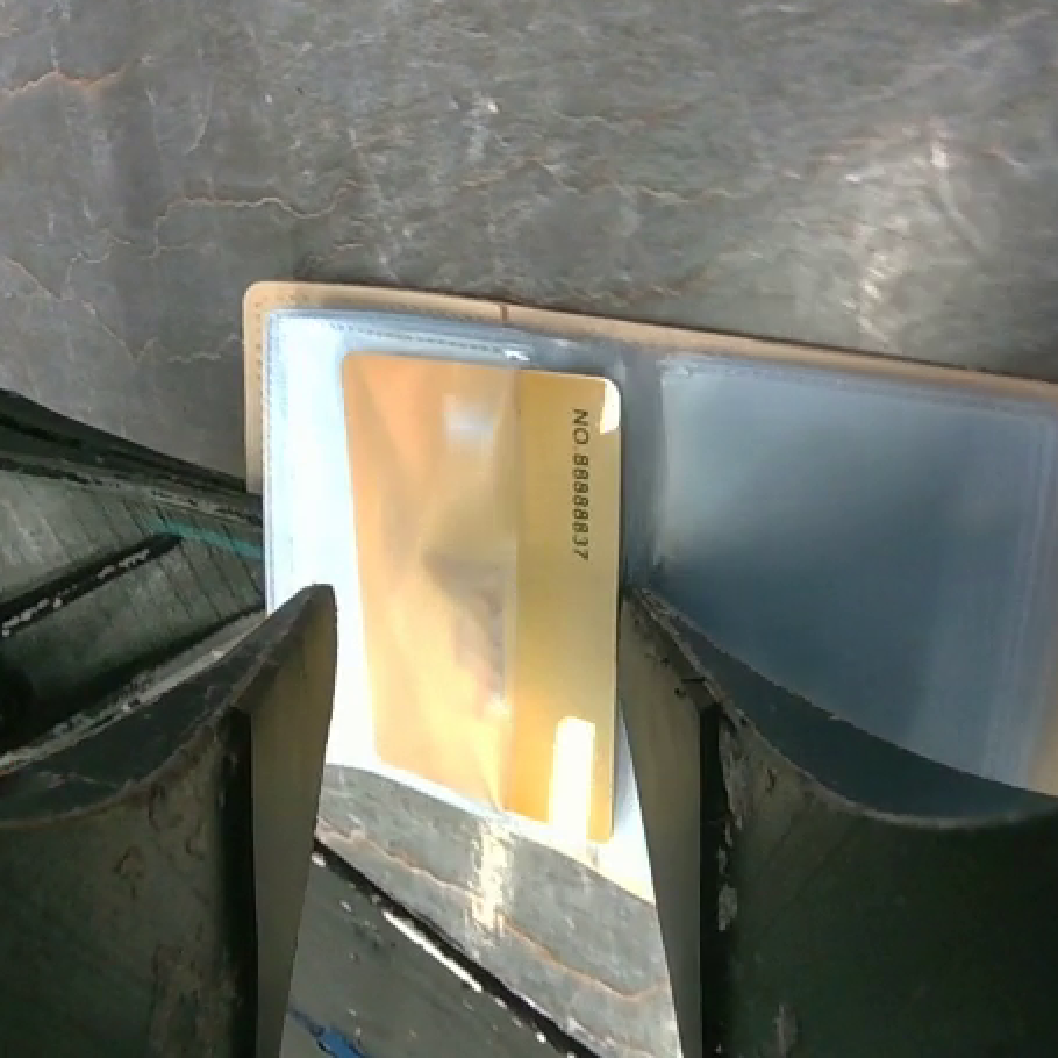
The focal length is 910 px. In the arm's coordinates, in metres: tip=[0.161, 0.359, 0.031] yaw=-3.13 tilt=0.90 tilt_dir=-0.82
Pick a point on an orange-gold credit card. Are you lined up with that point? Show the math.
Orange-gold credit card: pixel (470, 559)
Where the gripper would land if lowered vertically: (515, 593)
Offset right in the image ≈ -0.009 m
Offset up in the image ≈ 0.005 m
Image right, in the arm's axes = (cos(yaw), sin(yaw)) = (cos(-3.13), sin(-3.13)) = (-1.000, -0.012)
Image up, in the arm's axes = (-sin(yaw), cos(yaw)) = (0.012, -1.000)
Move = offset right * image right + offset up * image up = -0.009 * (-1.000, -0.012) + 0.005 * (0.012, -1.000) = (0.009, -0.005) m
Goal = tip + move = (0.161, 0.359) + (0.009, -0.005) = (0.170, 0.354) m
Length of the move = sqrt(0.009^2 + (-0.005)^2) = 0.010 m
Lined up (within 0.02 m)? 0.010 < 0.02, so yes
